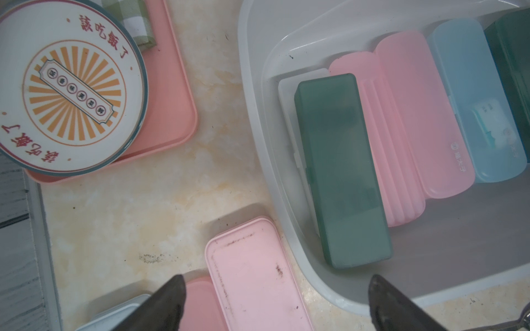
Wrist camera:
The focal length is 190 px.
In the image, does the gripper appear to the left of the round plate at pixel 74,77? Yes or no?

No.

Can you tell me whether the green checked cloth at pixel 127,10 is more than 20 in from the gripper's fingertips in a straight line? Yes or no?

No.

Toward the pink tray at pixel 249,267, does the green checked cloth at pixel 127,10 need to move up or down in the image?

Down.

